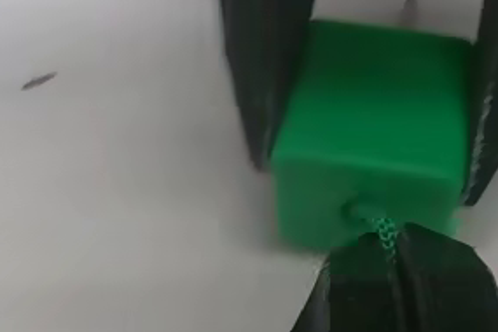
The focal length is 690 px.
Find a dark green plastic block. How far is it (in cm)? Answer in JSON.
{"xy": [374, 137], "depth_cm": 10.1}
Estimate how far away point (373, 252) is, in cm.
9.1
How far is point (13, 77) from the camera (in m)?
0.15
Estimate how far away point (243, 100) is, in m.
0.10
